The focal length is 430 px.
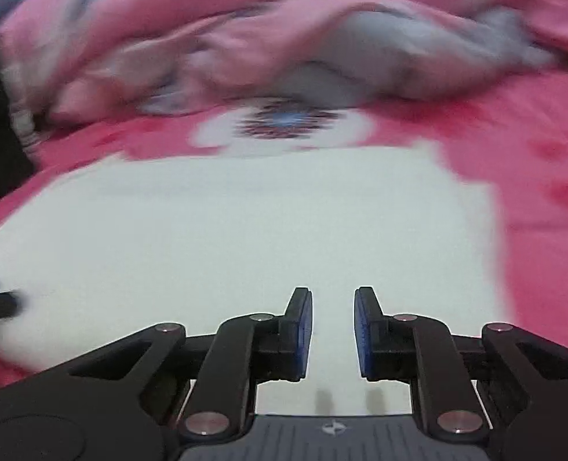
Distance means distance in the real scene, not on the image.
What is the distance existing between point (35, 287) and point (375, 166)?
0.315 m

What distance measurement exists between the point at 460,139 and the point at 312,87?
0.745ft

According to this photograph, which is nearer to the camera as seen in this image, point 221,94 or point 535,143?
point 535,143

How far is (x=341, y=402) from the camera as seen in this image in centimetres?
19.8

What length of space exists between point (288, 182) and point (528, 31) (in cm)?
49.3

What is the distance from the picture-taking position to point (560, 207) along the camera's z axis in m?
0.323

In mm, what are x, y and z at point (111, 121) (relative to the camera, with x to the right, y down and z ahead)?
(-300, -180, 688)

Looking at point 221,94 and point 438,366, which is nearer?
point 438,366

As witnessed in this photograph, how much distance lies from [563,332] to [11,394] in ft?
0.895

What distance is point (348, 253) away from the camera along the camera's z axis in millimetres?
311

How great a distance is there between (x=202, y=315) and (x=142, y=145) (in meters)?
0.391

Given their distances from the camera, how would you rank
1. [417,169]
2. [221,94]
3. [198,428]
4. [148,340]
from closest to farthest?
[198,428] → [148,340] → [417,169] → [221,94]

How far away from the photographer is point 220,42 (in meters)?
0.591

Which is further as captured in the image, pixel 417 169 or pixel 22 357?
pixel 417 169

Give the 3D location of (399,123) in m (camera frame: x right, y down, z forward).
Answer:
(0.141, -0.132, 0.512)

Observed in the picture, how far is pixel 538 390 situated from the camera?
58 millimetres

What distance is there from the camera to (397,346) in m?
0.091

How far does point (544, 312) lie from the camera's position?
239 millimetres

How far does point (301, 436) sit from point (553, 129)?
1.703 feet

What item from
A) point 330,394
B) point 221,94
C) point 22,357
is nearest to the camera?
point 330,394

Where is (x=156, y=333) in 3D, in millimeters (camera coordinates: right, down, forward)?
(-27, 22, 88)

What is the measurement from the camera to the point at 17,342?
0.265 m

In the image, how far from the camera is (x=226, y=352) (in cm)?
8.1
